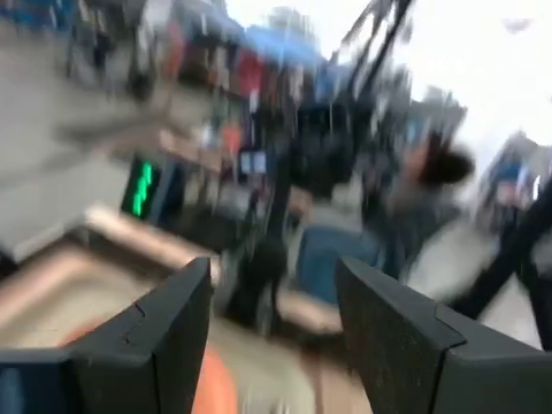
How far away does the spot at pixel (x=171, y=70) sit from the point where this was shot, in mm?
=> Estimated at 5043 mm.
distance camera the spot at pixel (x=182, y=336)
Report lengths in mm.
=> Somewhere near 70 mm.
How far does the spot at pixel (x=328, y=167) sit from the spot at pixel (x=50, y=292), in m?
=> 0.459 m
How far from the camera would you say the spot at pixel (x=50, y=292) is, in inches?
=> I'd estimate 21.4 in.
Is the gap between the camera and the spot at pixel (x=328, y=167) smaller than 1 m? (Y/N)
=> Y
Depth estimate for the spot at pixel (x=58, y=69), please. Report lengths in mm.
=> 5100 mm or so.
